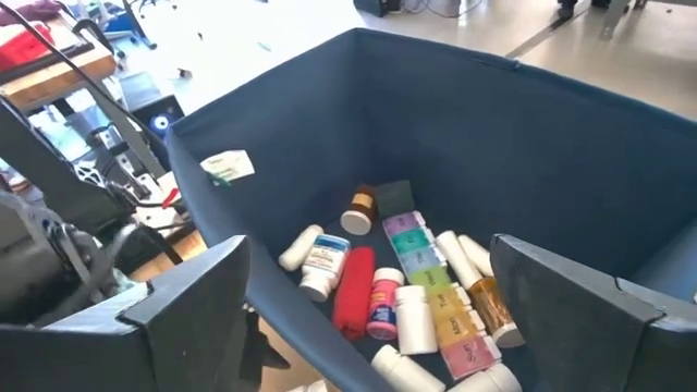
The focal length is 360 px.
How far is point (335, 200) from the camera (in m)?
0.540
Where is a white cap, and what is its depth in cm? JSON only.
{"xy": [356, 223], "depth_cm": 51.3}
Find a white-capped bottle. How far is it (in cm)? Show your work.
Position in the image: (415, 320)
Edges: (408, 285), (419, 353)
Size in pixels = sqrt((419 - 408)**2 + (353 - 285)**2) = 69 px
True size ~ 7.0 cm
Distance from the camera = focal length * true size / size in pixels = 360 * 7.0 / 69 = 36.5 cm
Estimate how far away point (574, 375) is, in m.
0.077
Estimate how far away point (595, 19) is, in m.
2.617
